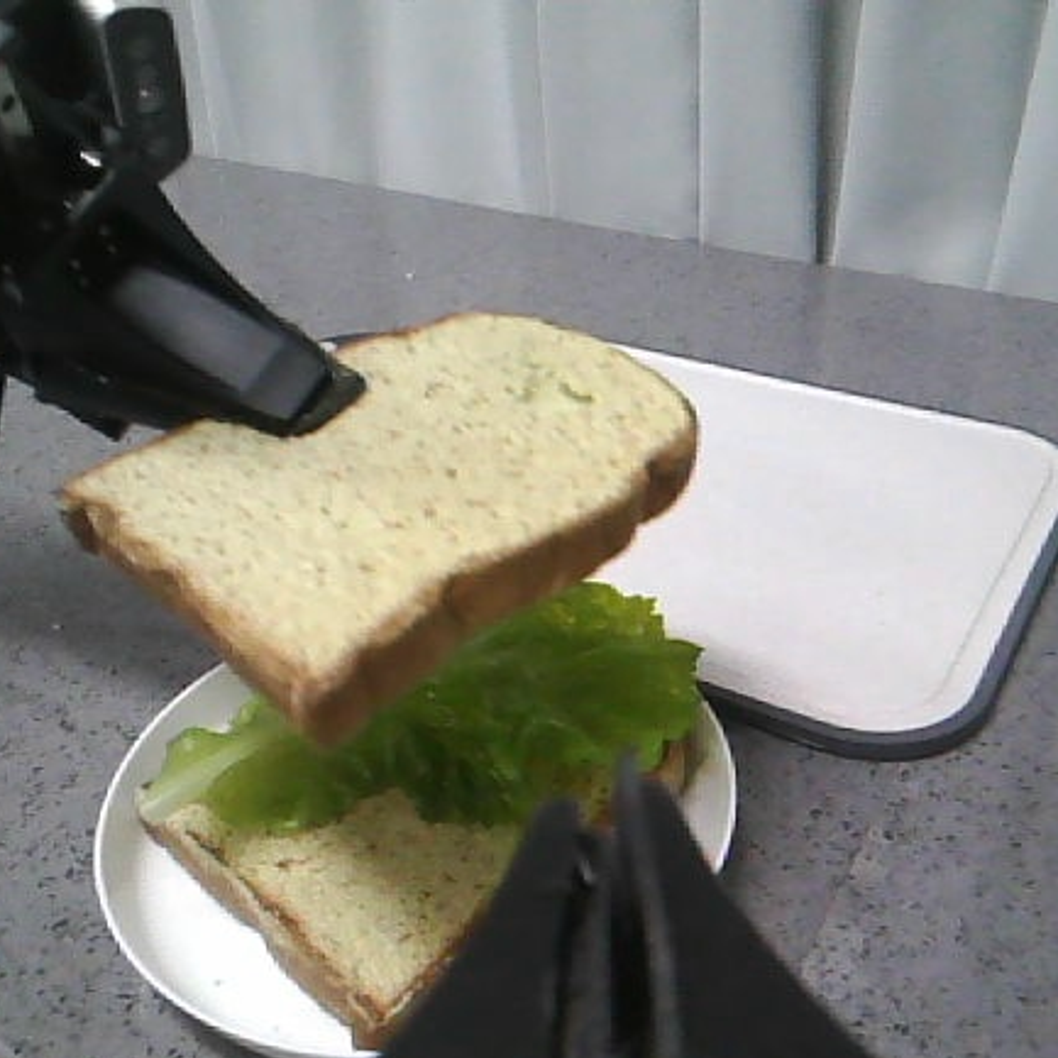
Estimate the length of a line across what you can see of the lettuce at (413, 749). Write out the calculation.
Physical size: about 14.6 cm
Endpoints: (221, 816), (697, 651)
Size in the image = sqrt((697 - 221)^2 + (816 - 651)^2) = 504 px
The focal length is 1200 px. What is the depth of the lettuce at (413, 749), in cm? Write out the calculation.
Depth = focal length * physical size / size in the image = 1200 * 14.6 / 504 = 34.8 cm
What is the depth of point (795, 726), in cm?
39.5
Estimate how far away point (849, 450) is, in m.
0.550
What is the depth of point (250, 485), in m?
0.285
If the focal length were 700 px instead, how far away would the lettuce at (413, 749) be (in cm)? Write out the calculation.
Depth = focal length * physical size / size in the image = 700 * 14.6 / 504 = 20.3 cm
